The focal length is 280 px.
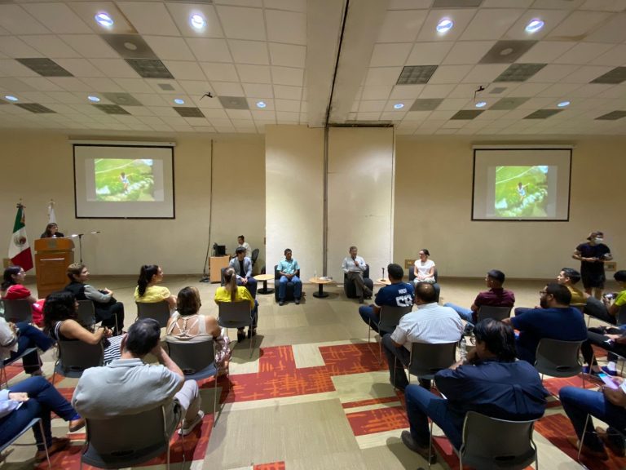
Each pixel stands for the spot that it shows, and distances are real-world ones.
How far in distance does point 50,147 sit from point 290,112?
7025mm

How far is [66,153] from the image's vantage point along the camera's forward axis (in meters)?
7.77

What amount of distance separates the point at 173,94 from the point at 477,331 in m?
6.02

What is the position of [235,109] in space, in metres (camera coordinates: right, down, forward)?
(-1.68, -2.69, 5.97)

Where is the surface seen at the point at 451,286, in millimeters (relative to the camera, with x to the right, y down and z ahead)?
(3680, 1371, 7344)

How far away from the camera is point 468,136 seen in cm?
788

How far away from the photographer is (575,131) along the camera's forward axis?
7.27 meters

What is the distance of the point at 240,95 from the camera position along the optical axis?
17.4 feet

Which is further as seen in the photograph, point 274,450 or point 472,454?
point 274,450

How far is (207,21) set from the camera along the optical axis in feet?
10.8

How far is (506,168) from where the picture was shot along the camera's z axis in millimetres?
7930

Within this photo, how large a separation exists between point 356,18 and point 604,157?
913cm

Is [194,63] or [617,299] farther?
[194,63]

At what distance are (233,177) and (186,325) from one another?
651 centimetres

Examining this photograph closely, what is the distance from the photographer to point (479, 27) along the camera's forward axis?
334cm

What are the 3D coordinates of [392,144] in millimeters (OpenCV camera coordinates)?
(1987, -2252, 6934)

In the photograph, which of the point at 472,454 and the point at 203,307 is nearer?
the point at 472,454

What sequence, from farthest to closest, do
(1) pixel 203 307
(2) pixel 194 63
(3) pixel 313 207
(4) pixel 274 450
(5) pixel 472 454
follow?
(3) pixel 313 207 → (1) pixel 203 307 → (2) pixel 194 63 → (4) pixel 274 450 → (5) pixel 472 454

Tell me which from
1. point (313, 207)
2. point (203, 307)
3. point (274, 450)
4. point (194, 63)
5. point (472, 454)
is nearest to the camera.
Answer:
point (472, 454)

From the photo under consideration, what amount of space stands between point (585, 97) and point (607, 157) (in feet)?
13.8

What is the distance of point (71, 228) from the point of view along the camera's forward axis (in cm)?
789

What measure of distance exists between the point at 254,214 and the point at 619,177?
10580mm

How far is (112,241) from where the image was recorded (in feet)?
26.4
